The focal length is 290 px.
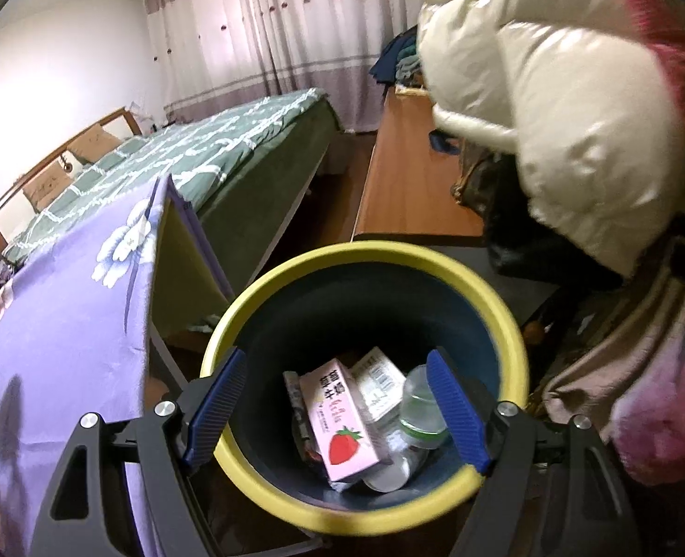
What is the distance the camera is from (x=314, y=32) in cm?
189.0

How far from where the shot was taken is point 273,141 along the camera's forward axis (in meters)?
1.105

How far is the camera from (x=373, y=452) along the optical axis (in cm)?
20.8

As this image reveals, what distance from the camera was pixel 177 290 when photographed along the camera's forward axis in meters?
0.506

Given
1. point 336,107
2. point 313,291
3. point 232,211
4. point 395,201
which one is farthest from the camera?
point 336,107

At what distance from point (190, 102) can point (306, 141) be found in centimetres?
223.8

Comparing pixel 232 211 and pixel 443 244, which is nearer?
pixel 443 244

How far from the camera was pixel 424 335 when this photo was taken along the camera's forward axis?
283 mm

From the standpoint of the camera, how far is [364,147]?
7.641ft

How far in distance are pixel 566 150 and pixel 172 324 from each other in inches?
27.19

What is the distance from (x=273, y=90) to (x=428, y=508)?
3.094 metres

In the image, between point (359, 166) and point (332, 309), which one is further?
point (359, 166)

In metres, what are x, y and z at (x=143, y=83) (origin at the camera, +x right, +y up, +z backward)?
(-2.222, 2.195, -2.054)

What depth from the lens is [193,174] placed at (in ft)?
2.715

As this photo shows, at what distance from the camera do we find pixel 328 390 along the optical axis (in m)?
0.270

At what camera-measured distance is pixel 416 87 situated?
1.411 metres

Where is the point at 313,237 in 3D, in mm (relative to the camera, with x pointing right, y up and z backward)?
(-155, 220, -1513)

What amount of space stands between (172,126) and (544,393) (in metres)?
3.147

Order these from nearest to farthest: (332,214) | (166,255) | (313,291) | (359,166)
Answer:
(313,291) → (166,255) → (332,214) → (359,166)

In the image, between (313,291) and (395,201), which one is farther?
(395,201)

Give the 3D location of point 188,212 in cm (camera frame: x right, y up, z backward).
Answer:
(-26.3, 11.3, -43.1)

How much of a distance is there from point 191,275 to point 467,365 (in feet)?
1.608

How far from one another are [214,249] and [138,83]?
304.8 centimetres
